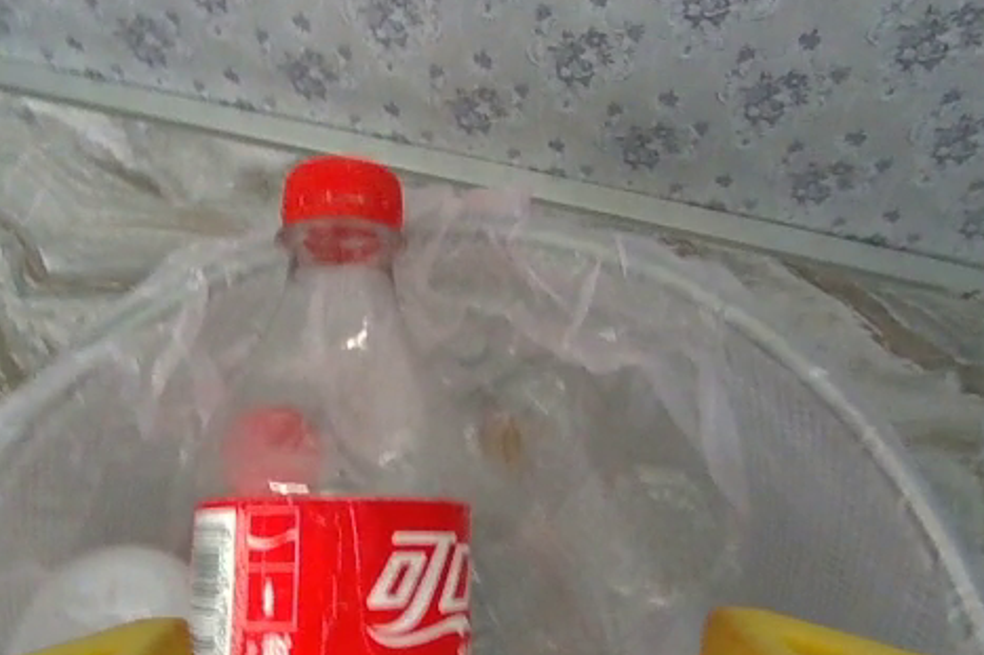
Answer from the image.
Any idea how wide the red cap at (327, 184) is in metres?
0.015 metres.
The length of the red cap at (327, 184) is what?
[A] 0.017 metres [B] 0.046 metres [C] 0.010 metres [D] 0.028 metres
[D]
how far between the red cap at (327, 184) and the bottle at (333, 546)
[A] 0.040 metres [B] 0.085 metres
[B]
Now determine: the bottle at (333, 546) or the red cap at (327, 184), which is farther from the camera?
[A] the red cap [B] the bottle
[A]
